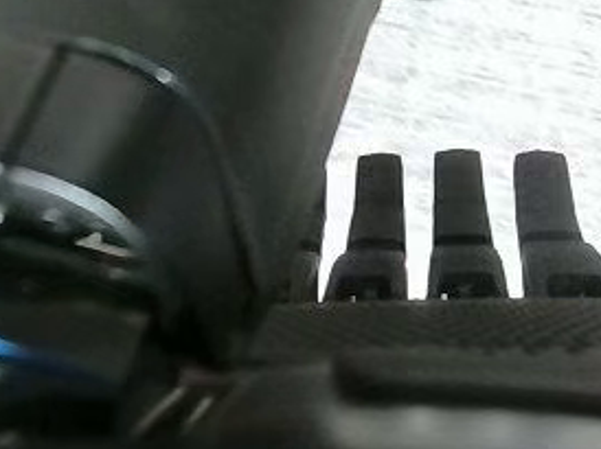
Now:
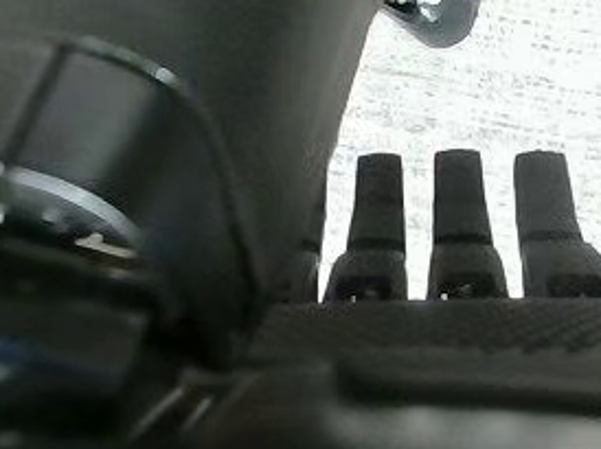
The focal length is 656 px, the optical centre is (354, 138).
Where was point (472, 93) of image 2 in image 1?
[453, 45]
